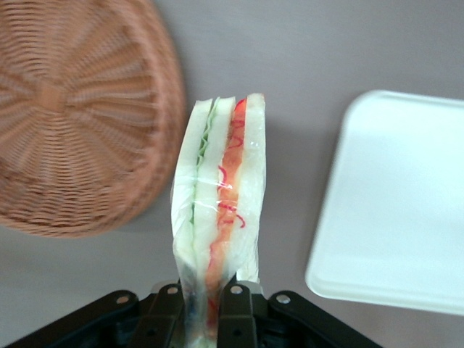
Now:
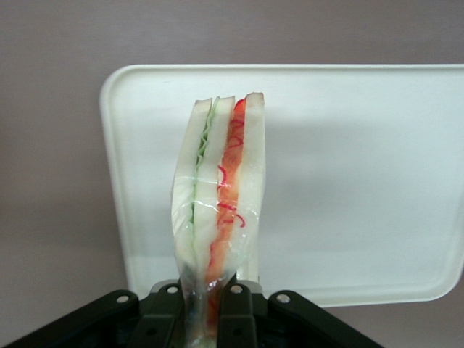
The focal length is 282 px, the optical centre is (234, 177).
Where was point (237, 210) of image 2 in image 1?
moved
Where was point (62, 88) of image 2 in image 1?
[315, 99]
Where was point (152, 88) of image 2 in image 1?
[388, 110]
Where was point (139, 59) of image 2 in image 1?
[386, 86]
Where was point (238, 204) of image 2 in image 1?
moved
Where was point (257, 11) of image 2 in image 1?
out of view
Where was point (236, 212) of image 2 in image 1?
moved
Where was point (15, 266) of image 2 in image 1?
hidden
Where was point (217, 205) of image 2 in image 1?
moved
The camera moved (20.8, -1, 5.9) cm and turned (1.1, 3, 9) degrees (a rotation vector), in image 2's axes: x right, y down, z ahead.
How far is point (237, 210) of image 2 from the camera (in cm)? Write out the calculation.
Same point in image 1: it moved, so can't triangulate
Depth ≈ 13.1 cm
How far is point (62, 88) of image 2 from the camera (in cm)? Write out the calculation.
Same point in image 1: (315, 99)
Lens distortion: small
Corrected for the turn = (315, 99) rotated by (-1.1, -3, -9) degrees = (286, 95)
Parallax in x = 286 − 62 = 224 px
Pixels from centre = 286 − 234 = 52 px
Depth = (focal length × move right − pixels from centre × move ahead) / parallax = (282 × 20.8 − 52 × 5.9) / 224 = (5865.6 − 306.8) / 224 = 5558.8 / 224 = 24.8 cm
